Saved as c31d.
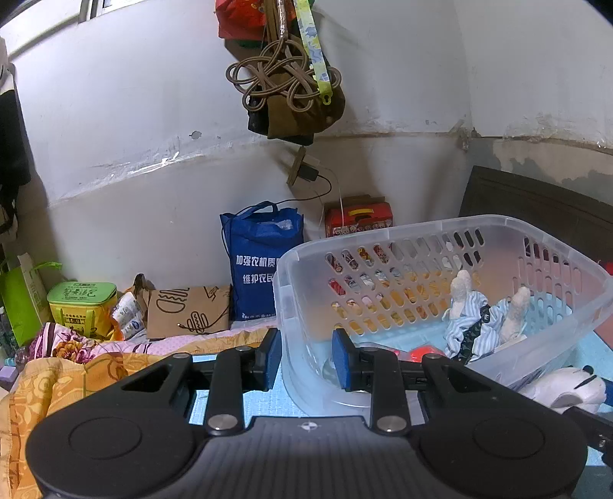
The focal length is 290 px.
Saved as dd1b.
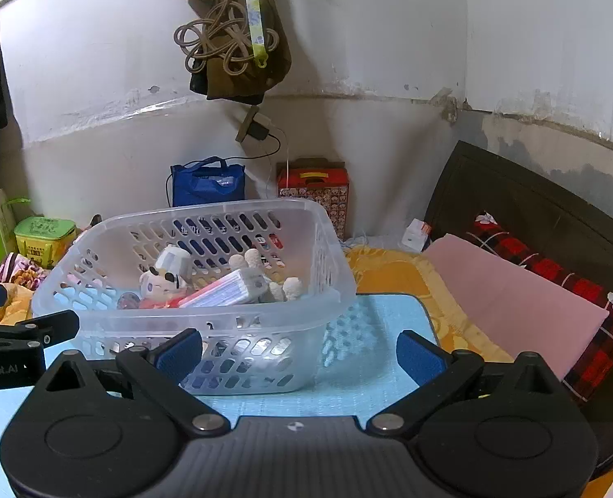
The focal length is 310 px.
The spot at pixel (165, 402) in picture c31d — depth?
Estimated at 6.4 cm.
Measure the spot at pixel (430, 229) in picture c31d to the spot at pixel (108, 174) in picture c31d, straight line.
Approximately 95.7 cm.
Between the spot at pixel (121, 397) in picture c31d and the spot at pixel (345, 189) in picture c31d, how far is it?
Somewhere around 103.2 cm.
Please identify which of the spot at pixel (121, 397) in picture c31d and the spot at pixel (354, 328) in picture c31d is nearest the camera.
Should be the spot at pixel (121, 397) in picture c31d.
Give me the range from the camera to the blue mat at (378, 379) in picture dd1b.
It's roughly 27.1 cm from the lens.
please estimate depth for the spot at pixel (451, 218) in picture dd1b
The camera is 108.3 cm from the spot at pixel (451, 218) in picture dd1b.
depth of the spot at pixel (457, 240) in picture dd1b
Estimated at 83.6 cm.
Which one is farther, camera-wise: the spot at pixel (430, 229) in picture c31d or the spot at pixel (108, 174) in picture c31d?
The spot at pixel (108, 174) in picture c31d is further.
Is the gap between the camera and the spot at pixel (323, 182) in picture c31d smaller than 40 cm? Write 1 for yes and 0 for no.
0
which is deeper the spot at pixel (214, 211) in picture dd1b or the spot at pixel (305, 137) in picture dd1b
Probably the spot at pixel (305, 137) in picture dd1b.
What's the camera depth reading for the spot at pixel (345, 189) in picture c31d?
Somewhere near 101.7 cm.
